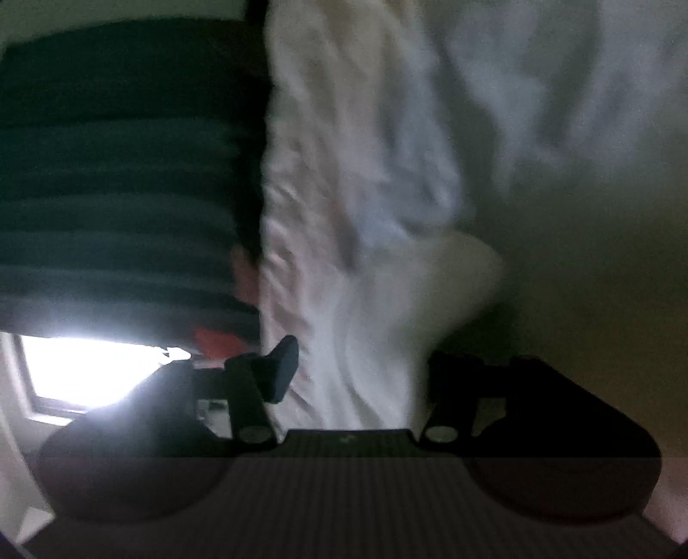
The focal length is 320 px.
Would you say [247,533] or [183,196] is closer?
[247,533]

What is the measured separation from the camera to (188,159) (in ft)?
3.815

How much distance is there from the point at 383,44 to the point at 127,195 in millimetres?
1322

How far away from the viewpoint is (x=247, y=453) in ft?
0.163

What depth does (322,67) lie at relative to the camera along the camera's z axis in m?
0.347

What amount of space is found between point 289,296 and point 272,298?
71 mm

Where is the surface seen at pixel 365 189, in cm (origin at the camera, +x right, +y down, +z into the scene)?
(1.3, -7.0, 27.5)

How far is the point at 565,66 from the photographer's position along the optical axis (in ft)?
0.330

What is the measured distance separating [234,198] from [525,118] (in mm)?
1298

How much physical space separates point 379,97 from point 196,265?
50.01 inches

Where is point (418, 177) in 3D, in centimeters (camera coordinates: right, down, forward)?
(4.7, -6.4, 21.2)

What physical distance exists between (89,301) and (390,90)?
155.4 centimetres

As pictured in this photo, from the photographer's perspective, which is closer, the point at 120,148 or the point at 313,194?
the point at 313,194

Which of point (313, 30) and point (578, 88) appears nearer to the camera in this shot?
point (578, 88)

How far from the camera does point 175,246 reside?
1.246 metres

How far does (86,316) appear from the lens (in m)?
1.113

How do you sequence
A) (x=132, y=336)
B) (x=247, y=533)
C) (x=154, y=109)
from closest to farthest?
1. (x=247, y=533)
2. (x=154, y=109)
3. (x=132, y=336)

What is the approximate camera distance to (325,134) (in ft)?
1.137

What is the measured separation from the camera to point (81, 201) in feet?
3.371

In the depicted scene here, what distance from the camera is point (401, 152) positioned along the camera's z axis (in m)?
0.226

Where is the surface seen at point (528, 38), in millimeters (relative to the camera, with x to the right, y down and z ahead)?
(92, -120, 114)

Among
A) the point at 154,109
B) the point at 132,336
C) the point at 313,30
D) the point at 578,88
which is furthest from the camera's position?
the point at 132,336

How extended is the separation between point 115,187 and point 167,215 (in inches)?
11.48
